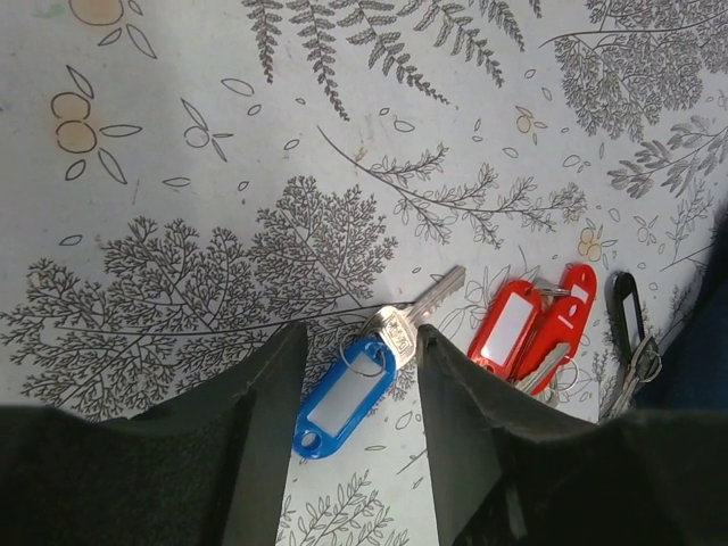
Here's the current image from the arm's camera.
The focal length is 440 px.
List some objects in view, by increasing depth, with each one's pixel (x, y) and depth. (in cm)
key with blue tag: [363, 372]; 16.0 cm
key with red tag: [504, 333]; 18.5 cm
key with red tag: [565, 321]; 19.2 cm
key with black tag: [639, 357]; 22.1 cm

